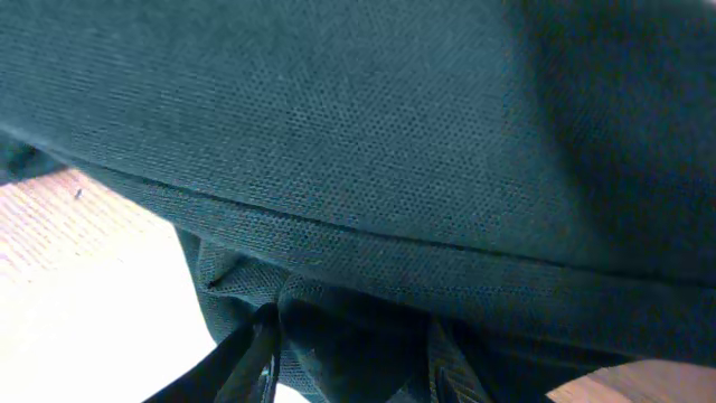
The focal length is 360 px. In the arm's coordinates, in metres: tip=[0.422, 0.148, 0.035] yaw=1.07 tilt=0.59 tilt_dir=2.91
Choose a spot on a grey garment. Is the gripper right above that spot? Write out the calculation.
Grey garment: at (436, 156)
Going straight down, the gripper lands at: (359, 326)
Gap right in the picture ≈ 0.021 m
Gap up in the picture ≈ 0.042 m
Picture right, in the arm's axes = (cos(yaw), sin(yaw)) = (cos(1.07), sin(1.07)) = (0.480, 0.877)
Picture up, in the arm's axes = (-sin(yaw), cos(yaw)) = (-0.877, 0.480)
Move = gap right · picture right + gap up · picture up = 0.021 · (0.480, 0.877) + 0.042 · (-0.877, 0.480) = (-0.027, 0.039) m
New position = tip + move = (0.422, 0.148) + (-0.027, 0.039) = (0.395, 0.187) m
Length of the move = √((-0.027)² + 0.039²) = 0.047 m
Lined up (within 0.02 m)? 0.047 ≥ 0.02, so no
